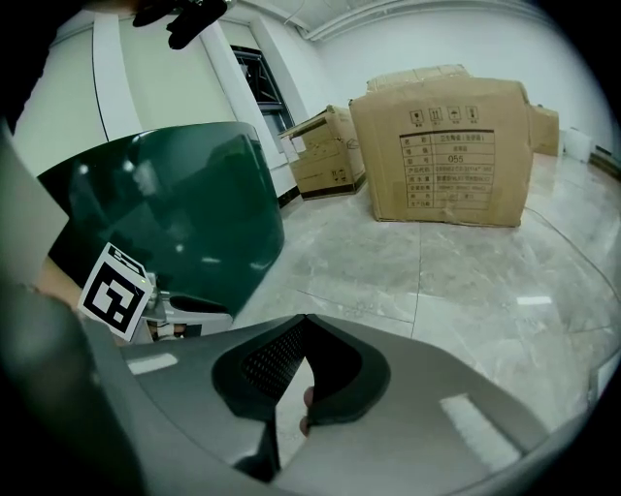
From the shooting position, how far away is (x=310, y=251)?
0.57 m

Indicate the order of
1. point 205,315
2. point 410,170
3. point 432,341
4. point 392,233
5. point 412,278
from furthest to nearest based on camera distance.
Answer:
point 392,233, point 410,170, point 412,278, point 432,341, point 205,315

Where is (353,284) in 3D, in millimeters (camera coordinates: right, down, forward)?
(120, 104, 375)

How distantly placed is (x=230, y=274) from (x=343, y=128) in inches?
35.80

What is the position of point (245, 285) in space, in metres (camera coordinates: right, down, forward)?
(-0.208, 0.133, 0.457)

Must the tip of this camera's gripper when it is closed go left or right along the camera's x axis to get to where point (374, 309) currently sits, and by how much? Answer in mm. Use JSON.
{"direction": "right", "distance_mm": 154}

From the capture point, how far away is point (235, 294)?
418 mm

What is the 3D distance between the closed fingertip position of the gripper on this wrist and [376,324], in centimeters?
25.1

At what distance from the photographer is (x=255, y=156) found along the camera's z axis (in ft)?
1.44

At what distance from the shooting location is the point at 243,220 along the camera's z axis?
430 millimetres

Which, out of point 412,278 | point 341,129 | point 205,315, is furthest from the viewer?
point 341,129

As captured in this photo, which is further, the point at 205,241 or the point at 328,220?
the point at 328,220

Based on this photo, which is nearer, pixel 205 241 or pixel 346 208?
pixel 205 241

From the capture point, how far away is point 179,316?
0.417ft

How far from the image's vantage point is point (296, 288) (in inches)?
17.30

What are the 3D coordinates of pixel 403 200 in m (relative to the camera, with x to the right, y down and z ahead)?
(0.321, -0.154, 0.437)

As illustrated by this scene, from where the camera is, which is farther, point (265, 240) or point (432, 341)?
point (265, 240)

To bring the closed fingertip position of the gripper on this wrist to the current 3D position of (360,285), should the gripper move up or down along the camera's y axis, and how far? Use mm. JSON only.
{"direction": "down", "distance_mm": 51}

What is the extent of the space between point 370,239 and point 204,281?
52.6cm

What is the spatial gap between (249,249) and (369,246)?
396mm

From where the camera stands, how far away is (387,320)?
0.27m

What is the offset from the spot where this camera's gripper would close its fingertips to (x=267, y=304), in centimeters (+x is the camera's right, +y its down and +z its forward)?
(-12.0, 13.1, 32.1)

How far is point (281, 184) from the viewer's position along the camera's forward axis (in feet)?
4.02

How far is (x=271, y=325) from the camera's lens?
8.9cm

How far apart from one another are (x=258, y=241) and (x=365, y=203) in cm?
55.2

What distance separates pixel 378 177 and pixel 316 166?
561mm

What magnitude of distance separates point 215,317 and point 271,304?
10.56 inches
